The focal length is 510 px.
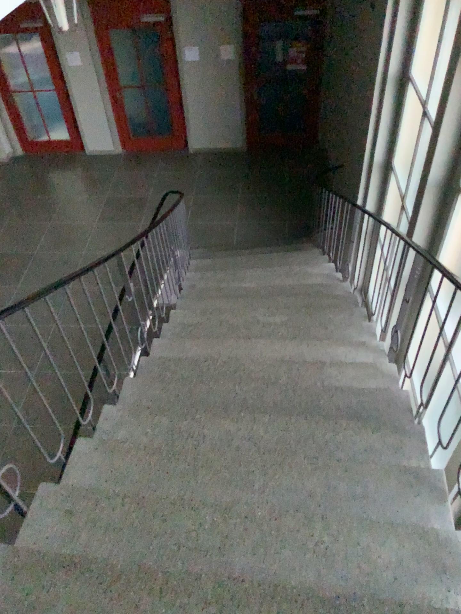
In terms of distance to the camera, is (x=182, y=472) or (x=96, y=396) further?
(x=96, y=396)

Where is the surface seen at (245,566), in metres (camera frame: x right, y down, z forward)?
(0.05, 0.88, 1.67)

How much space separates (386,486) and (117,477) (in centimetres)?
112

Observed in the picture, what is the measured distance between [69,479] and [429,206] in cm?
266

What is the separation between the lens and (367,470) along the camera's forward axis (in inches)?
85.8

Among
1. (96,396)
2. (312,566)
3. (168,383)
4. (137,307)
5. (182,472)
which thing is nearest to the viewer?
(312,566)

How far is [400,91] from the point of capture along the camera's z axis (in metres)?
4.36

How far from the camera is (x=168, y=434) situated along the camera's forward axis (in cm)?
244

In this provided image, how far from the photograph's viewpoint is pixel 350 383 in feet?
9.64

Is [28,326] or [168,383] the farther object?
[168,383]

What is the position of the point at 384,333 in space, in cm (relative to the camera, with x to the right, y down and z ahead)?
(111, 24, 362)

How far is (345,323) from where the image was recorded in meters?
3.84

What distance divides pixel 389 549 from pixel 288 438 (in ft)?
2.36

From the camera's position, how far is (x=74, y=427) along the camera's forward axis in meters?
2.33

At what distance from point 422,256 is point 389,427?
94 centimetres

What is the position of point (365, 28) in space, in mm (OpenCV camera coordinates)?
(1318, -2645, 4926)

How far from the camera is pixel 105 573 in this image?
1616mm

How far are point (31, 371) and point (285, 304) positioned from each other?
2695mm

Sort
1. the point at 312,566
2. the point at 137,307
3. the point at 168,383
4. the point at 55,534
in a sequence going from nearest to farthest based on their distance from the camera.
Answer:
the point at 312,566, the point at 55,534, the point at 168,383, the point at 137,307

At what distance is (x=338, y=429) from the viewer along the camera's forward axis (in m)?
2.50

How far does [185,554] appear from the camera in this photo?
1.74 meters

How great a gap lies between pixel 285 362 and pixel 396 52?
2.93m

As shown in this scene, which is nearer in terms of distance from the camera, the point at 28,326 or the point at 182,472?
the point at 28,326
